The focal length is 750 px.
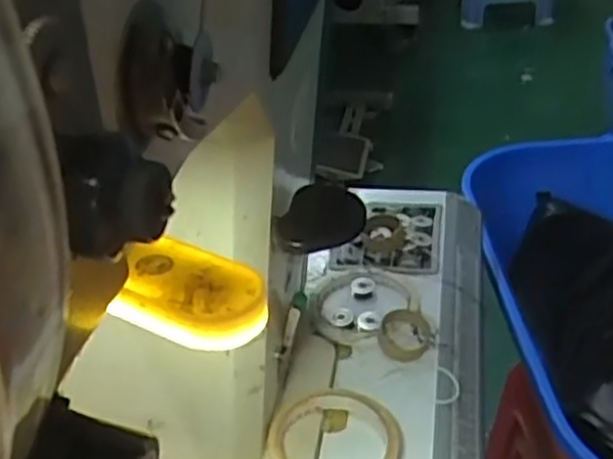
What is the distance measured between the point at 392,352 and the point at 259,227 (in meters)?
0.244

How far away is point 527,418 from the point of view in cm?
93.0

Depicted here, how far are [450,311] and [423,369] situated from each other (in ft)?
0.244

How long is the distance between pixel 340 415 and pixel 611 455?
0.270m

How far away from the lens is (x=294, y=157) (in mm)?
706

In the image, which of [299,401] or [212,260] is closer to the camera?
[212,260]

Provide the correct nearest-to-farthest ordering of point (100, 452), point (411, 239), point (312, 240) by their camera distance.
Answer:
point (100, 452) → point (312, 240) → point (411, 239)

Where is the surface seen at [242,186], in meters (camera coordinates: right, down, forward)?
(-0.030, -0.020, 0.355)

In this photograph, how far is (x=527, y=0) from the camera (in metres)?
2.121

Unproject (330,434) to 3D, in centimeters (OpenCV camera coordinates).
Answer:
(1.7, 14.6, 52.9)

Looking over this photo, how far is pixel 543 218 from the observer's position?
0.911m

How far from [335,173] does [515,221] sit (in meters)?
1.087

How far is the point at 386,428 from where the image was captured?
0.519 metres

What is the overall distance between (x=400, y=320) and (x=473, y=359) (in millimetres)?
65

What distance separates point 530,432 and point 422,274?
39.2cm

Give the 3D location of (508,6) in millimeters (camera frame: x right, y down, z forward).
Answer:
(550, -608, 2086)

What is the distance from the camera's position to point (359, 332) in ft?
1.975

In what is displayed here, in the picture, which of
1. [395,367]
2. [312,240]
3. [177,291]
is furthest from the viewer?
[395,367]

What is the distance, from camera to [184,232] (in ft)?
1.227

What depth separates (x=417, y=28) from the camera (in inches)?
92.24

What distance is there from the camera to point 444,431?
526 mm

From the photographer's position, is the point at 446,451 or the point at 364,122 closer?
the point at 446,451

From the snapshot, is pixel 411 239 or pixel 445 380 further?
pixel 411 239
